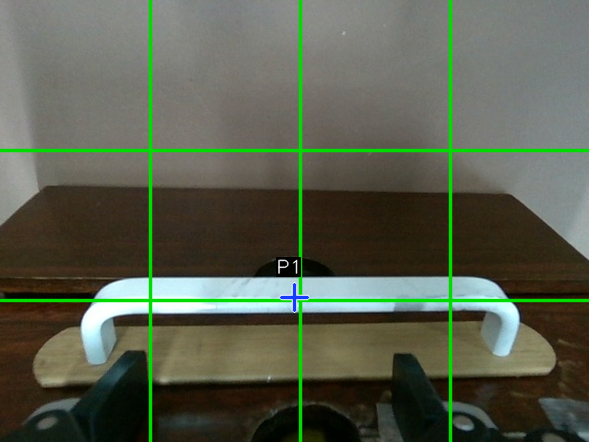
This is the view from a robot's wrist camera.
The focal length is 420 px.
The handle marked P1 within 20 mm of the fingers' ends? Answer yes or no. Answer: No.
